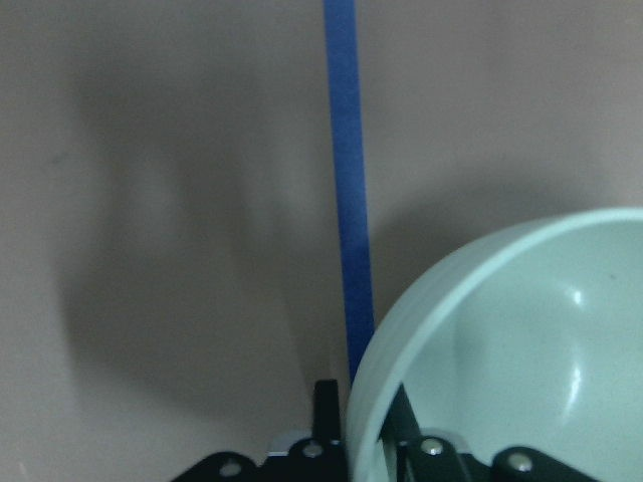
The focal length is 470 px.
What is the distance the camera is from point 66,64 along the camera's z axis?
5.06 inches

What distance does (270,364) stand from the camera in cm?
15.3

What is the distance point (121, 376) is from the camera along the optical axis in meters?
0.14

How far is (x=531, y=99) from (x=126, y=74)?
132 millimetres

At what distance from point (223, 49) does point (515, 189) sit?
0.357ft

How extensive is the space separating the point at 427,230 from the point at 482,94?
4.9cm

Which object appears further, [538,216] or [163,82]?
[538,216]

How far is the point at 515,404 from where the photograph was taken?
162mm

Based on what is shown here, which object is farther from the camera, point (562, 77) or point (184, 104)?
point (562, 77)

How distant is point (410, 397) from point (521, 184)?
0.08m

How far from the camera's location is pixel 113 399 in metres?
0.14

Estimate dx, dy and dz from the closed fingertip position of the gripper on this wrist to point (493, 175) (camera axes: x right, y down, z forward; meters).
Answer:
(0.047, -0.081, 0.003)

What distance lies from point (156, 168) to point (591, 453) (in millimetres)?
172

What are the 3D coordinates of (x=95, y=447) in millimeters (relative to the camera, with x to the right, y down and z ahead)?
(-71, 64, 145)

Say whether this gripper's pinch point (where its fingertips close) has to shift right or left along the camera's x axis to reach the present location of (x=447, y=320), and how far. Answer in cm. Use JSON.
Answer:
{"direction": "right", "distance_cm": 2.9}

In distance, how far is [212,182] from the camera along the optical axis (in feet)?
0.46

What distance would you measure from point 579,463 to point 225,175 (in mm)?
154

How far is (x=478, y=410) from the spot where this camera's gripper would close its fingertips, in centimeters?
4.1

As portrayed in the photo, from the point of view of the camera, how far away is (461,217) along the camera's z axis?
0.534ft

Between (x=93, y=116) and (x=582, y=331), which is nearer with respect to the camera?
(x=93, y=116)

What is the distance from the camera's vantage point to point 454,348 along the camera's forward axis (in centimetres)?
15.7

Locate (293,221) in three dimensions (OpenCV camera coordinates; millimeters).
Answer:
(-10, -7, 148)

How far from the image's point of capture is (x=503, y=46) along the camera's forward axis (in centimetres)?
15.7

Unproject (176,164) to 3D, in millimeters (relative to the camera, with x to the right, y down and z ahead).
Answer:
(-44, -23, 138)
